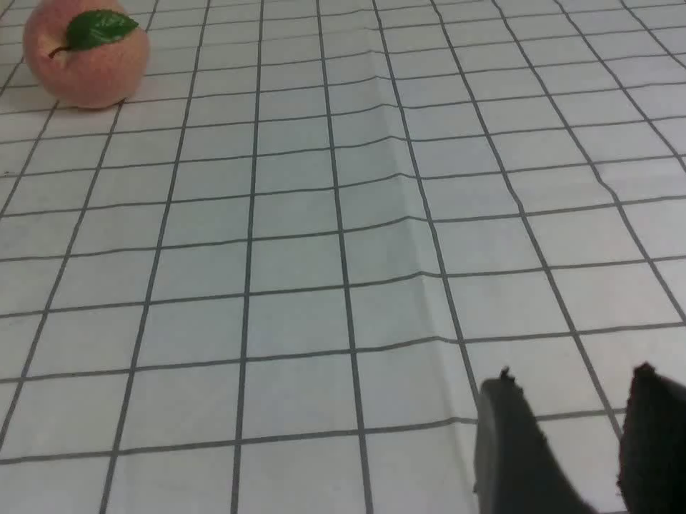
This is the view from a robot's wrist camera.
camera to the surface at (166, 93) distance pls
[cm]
46.3 centimetres.
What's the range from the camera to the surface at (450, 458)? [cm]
24.5 centimetres.
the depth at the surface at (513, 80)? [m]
0.447 metres.
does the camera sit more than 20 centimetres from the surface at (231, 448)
Yes.
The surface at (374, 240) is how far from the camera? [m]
0.337 metres.
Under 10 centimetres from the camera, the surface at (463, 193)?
No.
